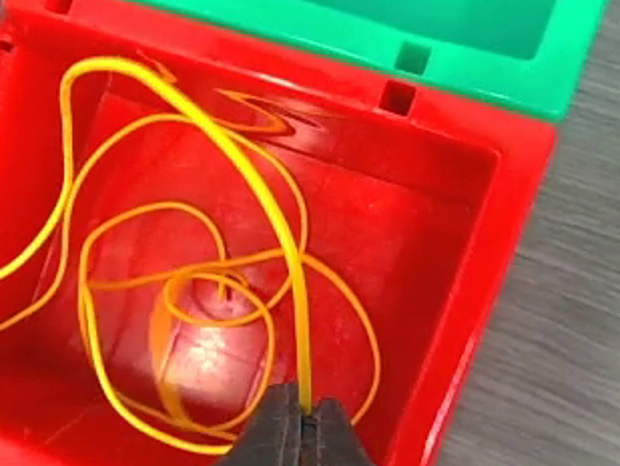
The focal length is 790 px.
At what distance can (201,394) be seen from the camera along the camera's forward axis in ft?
0.835

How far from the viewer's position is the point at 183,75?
0.207m

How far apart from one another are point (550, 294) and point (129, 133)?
149 mm

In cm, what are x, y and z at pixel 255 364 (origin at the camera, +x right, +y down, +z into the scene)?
(-1.8, 4.3, 25.2)

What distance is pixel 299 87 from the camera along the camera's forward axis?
0.595 feet

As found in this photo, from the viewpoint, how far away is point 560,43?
168mm

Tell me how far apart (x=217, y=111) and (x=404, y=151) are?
2.44 inches

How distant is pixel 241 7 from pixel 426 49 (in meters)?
0.045

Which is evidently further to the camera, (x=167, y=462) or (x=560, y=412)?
(x=560, y=412)

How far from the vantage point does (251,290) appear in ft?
0.835

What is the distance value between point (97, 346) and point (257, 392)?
0.057 m

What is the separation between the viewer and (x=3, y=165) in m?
0.247

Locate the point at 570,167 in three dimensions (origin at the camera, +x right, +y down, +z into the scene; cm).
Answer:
(7.9, -1.9, 24.1)

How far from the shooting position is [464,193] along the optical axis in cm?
22.1

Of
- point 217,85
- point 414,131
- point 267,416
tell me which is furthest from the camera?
point 217,85

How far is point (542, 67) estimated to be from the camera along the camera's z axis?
0.553 feet

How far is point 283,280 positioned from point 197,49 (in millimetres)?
87

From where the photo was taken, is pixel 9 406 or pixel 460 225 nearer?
pixel 9 406

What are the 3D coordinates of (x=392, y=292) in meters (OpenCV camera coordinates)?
(0.026, 0.019, 0.244)

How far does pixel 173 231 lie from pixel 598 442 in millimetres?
150

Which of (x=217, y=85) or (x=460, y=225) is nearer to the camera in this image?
(x=217, y=85)

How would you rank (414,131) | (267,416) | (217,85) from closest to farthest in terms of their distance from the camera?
1. (267,416)
2. (414,131)
3. (217,85)

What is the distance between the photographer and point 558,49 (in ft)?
0.552
